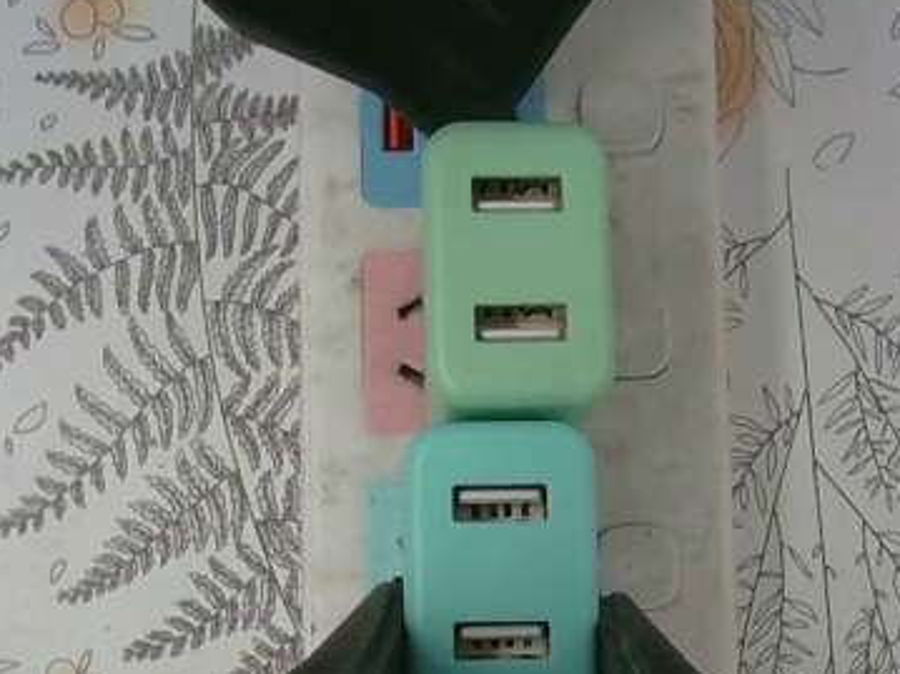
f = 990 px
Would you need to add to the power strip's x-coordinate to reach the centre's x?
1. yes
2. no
2
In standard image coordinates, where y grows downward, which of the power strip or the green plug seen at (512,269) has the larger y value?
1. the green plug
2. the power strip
2
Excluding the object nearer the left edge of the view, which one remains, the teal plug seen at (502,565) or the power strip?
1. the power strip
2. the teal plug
1
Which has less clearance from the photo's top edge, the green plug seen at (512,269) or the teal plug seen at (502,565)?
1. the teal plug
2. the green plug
2
